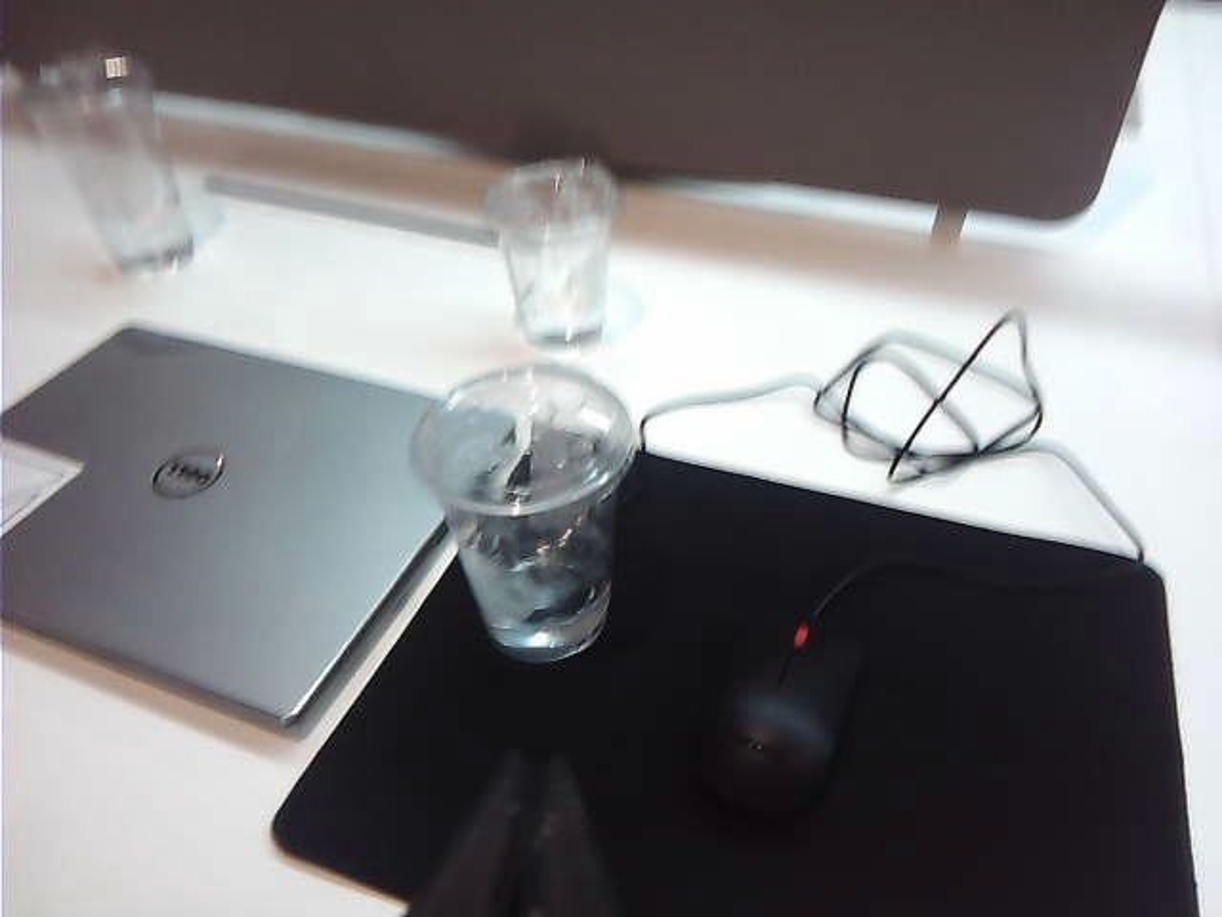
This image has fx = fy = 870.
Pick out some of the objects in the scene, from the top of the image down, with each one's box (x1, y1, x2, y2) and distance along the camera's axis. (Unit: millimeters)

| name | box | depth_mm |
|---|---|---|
| clear plastic cup | [23, 52, 195, 273] | 644 |
| clear plastic cup | [485, 159, 619, 348] | 566 |
| silver Dell laptop | [0, 329, 441, 726] | 491 |
| clear plastic cup | [412, 365, 638, 663] | 374 |
| white paper | [0, 439, 84, 535] | 533 |
| black mouse pad | [273, 457, 1197, 917] | 388 |
| black computer mouse | [697, 625, 865, 816] | 365 |

